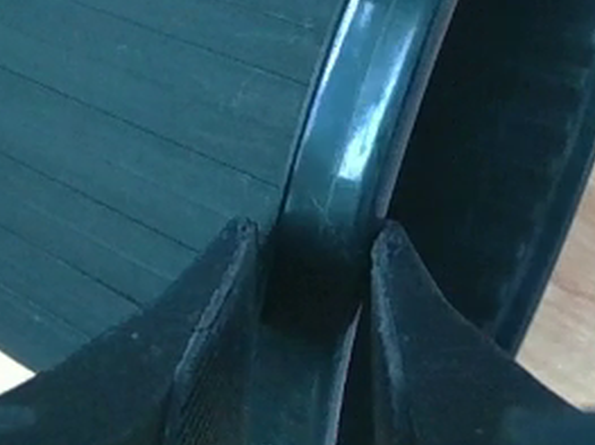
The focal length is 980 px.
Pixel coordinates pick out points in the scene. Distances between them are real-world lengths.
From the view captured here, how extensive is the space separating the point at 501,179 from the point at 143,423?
0.687 ft

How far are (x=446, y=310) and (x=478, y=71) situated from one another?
0.573 feet

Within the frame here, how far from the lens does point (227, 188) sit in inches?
5.81

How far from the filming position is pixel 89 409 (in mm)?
80

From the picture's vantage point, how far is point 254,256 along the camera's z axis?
0.416 feet

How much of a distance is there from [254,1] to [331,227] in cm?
3.6

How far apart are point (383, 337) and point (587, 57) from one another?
0.599 feet

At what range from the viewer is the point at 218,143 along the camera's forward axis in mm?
147

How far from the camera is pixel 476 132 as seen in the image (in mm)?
272

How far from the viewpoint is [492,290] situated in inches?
10.65

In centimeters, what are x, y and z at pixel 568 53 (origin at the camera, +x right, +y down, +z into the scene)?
(7.5, -4.7, 26.1)

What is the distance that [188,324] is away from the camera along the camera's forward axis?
10.1 centimetres

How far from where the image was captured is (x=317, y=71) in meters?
0.131

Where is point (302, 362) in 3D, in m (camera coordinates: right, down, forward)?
(0.001, 0.020, 0.146)

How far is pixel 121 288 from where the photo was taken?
16.7 cm

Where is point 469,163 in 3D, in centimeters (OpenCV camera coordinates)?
(4.9, -1.7, 27.3)
